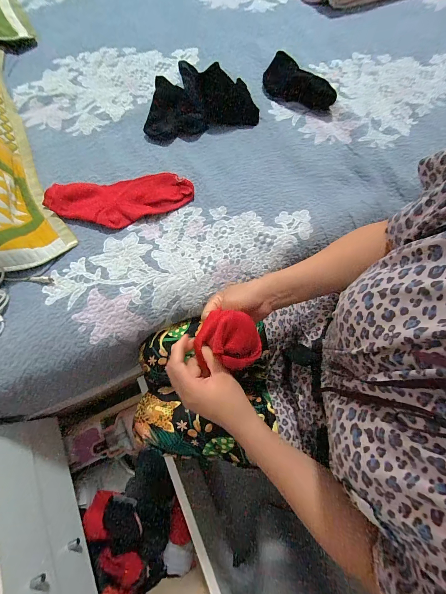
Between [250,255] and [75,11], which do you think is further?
[75,11]

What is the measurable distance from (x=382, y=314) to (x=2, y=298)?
50.3 cm

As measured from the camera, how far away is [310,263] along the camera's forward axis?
1.211 feet

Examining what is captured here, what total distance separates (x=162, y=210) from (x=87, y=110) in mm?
298

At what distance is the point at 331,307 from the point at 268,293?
12.5cm

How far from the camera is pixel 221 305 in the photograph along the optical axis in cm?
35.1

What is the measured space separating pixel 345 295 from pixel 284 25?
76.2 centimetres

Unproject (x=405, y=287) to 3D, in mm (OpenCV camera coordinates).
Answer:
(138, -7, 196)

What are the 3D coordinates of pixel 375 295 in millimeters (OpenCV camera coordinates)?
(129, -1, 219)

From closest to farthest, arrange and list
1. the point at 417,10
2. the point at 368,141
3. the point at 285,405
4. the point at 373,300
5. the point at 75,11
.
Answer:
the point at 373,300
the point at 285,405
the point at 368,141
the point at 417,10
the point at 75,11

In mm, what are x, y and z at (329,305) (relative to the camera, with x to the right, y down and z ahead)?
(171, 14, 419)

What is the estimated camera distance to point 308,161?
1.627ft

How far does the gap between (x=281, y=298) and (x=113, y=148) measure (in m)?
0.45

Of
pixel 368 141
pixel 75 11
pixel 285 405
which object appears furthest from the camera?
pixel 75 11

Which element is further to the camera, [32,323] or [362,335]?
[32,323]

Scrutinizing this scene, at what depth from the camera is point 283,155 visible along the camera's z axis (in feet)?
1.65

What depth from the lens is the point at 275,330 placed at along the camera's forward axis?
45.5 cm

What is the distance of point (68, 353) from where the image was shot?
38.9 cm

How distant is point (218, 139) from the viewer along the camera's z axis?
0.52 metres

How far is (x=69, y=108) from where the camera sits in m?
0.54

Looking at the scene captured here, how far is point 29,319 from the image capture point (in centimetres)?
39.0

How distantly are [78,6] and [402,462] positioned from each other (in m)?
1.16

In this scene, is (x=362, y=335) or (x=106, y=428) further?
(x=106, y=428)
